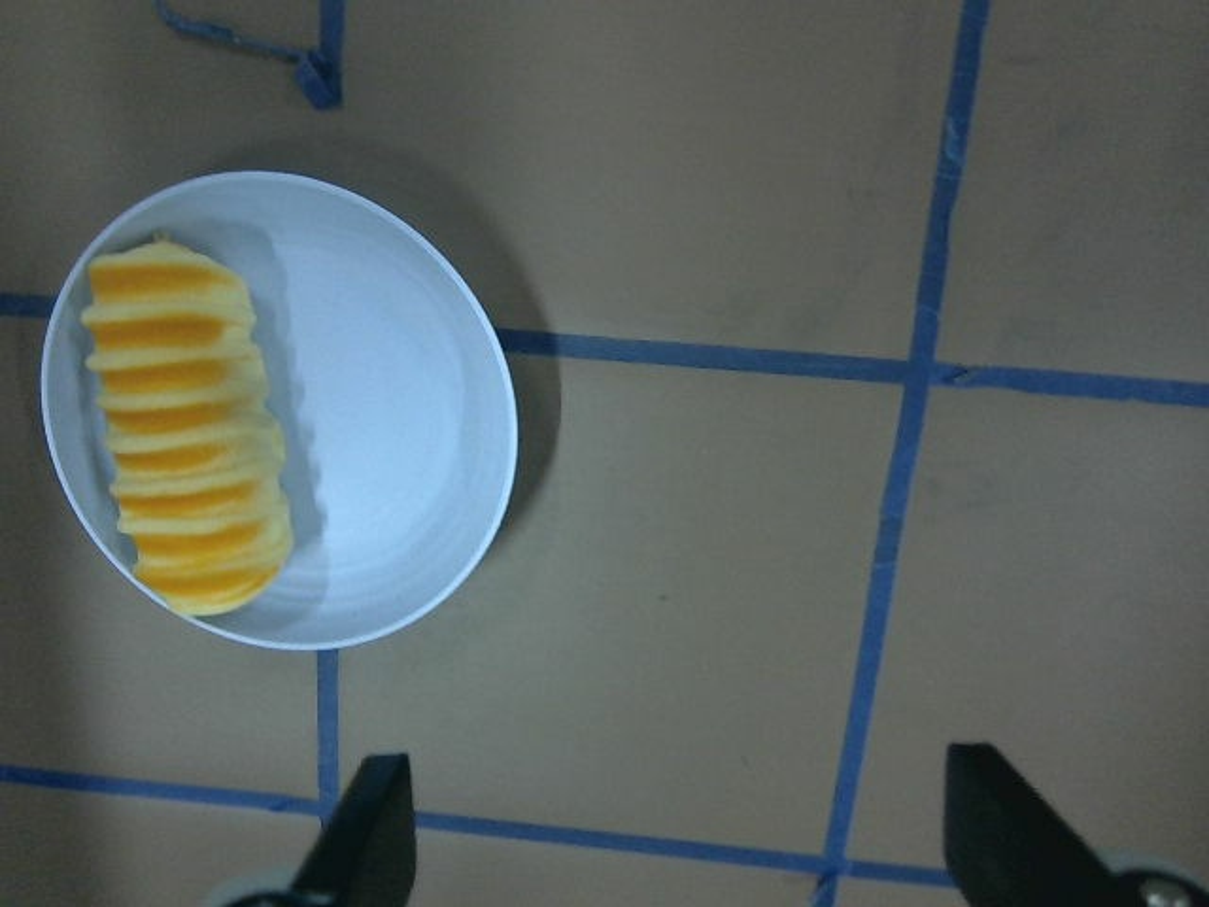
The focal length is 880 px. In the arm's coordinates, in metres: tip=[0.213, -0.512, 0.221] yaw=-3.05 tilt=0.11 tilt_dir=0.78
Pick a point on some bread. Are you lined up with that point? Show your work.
Bread: pixel (195, 444)
Where the gripper would land: (679, 495)
Error right in the image ≈ -0.190 m
Error up in the image ≈ 0.031 m
Image right, in the arm's axes = (cos(yaw), sin(yaw)) = (cos(-3.05), sin(-3.05)) = (-0.996, -0.091)
Image up, in the arm's axes = (-sin(yaw), cos(yaw)) = (0.091, -0.996)
Move = error right * image right + error up * image up = -0.190 * (-0.996, -0.091) + 0.031 * (0.091, -0.996) = (0.192, -0.014) m
Target = tip + move = (0.213, -0.512) + (0.192, -0.014) = (0.405, -0.526) m
Distance to move = sqrt(0.192^2 + (-0.014)^2) = 0.193 m
Lined up (within 0.02 m)? 0.193 >= 0.02, so no
